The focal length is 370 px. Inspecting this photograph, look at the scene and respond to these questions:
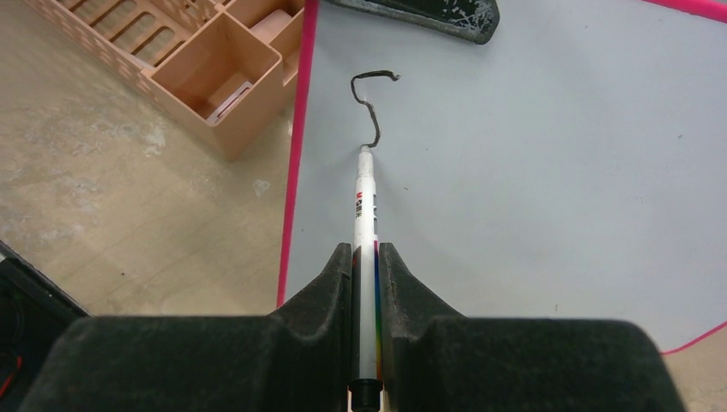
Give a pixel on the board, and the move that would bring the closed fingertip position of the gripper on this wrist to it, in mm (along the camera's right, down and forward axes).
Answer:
(531, 154), offset (93, -48, 61)

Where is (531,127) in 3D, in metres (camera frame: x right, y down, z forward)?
(0.086, -0.045, 0.199)

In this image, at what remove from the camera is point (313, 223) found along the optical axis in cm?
24.7

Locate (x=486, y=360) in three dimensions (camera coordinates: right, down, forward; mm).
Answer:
(10, 13, 32)

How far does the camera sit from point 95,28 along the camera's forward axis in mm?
361

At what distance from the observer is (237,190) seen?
36.3cm

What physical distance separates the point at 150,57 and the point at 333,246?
28.4cm

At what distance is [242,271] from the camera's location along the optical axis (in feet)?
1.149

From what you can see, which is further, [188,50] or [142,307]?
[142,307]

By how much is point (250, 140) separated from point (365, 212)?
0.816 ft

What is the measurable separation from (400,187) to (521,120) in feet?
0.251

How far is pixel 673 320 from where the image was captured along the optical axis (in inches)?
13.47

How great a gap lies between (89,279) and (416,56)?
0.335 m

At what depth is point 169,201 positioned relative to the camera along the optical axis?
0.349 meters

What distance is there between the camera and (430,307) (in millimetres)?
83

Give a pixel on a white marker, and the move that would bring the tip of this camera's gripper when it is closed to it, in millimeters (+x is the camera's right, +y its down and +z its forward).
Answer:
(366,206), offset (0, -18, 11)

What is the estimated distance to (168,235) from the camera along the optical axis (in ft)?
1.125

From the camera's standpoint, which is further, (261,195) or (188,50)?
(261,195)

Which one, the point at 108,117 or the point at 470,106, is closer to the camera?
the point at 470,106
